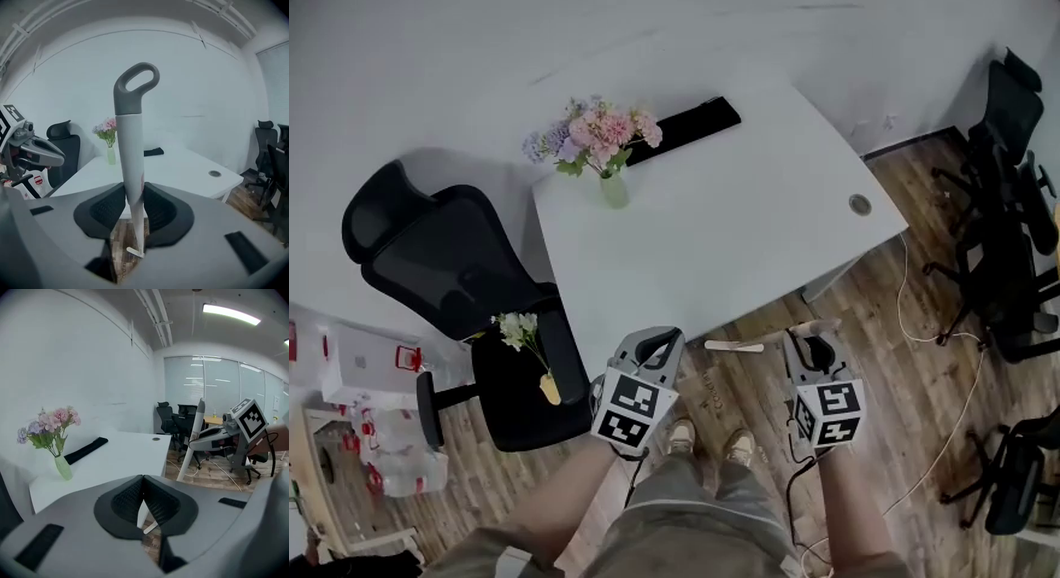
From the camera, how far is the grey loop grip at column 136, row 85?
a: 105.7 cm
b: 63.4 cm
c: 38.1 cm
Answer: b
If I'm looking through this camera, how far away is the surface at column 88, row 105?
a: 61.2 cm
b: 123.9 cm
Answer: a
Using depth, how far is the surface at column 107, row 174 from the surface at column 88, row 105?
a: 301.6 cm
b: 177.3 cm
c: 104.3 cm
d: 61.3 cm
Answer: d
